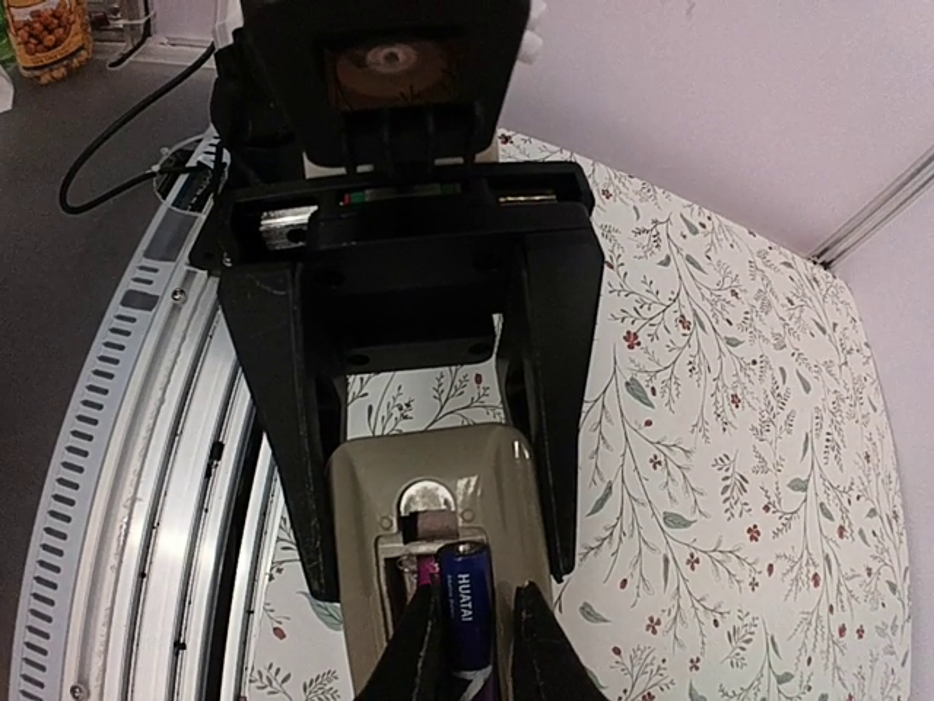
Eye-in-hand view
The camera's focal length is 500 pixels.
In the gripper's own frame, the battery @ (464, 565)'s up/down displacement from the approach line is 13 millimetres up.
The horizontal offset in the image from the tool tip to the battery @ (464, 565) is 2 millimetres to the left.
